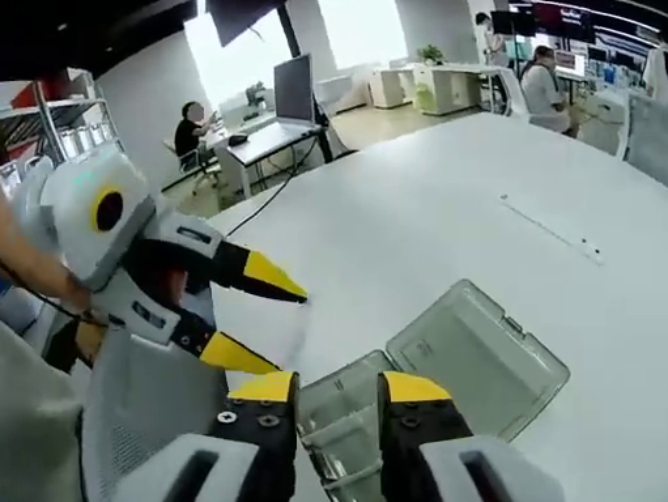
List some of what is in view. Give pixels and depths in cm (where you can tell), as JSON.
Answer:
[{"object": "grey mesh chair", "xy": [139, 416]}, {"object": "thin strip", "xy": [549, 230], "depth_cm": 38.5}]

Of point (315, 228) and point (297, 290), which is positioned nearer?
point (297, 290)

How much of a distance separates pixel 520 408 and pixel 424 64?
4310mm

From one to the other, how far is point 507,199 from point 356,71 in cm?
438.0

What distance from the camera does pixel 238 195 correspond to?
2.580 metres

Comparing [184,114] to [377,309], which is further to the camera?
[184,114]

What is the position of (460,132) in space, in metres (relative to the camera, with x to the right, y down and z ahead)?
(0.438, -0.406, 0.817)

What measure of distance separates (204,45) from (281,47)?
113.9 centimetres

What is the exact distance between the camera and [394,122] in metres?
3.449

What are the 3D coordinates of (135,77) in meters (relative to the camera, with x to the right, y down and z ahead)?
(-2.863, -2.521, 2.609)

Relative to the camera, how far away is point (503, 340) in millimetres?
220

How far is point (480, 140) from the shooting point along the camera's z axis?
0.738 metres

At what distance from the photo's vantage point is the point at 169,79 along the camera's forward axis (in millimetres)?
2852

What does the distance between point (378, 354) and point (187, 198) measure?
344.6cm

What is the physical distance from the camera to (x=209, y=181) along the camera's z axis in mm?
3275

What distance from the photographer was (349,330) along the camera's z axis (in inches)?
14.01

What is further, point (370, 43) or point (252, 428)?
point (370, 43)

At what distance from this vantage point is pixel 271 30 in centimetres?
295.2
